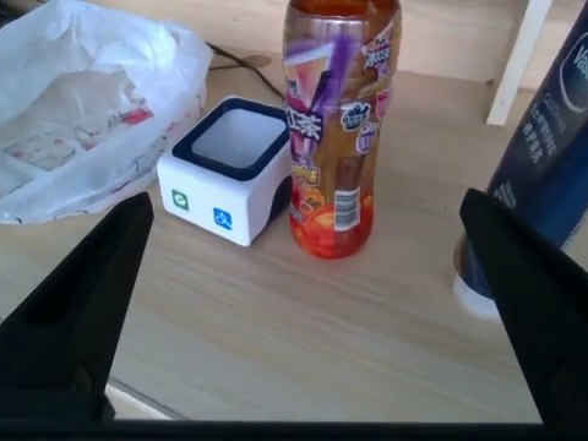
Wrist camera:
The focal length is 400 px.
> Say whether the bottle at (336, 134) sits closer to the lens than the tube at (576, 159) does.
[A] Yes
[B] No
B
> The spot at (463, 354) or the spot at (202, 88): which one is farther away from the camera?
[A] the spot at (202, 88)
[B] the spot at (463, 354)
A
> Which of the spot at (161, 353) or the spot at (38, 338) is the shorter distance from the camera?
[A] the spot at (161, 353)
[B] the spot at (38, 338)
B
